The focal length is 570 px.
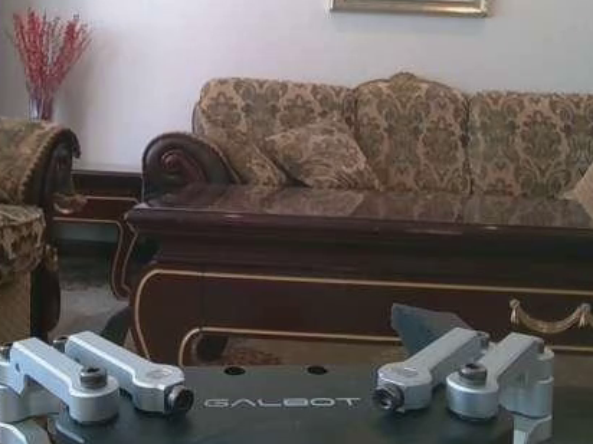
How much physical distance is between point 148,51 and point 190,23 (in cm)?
25.9

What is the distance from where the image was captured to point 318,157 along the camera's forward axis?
2.395 metres

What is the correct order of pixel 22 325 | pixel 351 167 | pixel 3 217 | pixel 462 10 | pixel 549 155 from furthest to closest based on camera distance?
pixel 462 10
pixel 549 155
pixel 351 167
pixel 22 325
pixel 3 217

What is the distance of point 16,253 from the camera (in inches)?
47.33

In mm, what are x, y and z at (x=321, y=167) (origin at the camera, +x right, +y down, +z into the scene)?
(100, -226, 2364)

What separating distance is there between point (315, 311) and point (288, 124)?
177.1 cm

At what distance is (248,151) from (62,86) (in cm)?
128.5

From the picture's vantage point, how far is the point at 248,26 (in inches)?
112.76

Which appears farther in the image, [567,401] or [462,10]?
[462,10]

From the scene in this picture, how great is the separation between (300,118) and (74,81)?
1224 millimetres

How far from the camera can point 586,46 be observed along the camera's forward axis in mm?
2981

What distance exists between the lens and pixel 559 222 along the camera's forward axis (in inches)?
39.76

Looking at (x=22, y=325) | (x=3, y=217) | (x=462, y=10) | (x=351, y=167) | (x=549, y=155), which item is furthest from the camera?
(x=462, y=10)

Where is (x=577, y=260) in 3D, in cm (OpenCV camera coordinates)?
(43.7, 5.9, 94.1)

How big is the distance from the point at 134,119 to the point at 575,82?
226.1cm

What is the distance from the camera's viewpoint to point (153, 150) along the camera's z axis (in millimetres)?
1997

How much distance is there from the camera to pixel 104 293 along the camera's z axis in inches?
88.41

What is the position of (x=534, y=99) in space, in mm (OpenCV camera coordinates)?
(1094, -569, 2718)

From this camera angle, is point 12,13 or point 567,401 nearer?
point 567,401

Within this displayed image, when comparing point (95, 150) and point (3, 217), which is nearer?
point (3, 217)

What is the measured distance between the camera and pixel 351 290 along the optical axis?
3.057ft

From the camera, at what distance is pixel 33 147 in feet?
4.779

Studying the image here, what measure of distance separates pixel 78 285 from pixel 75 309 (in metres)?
0.388
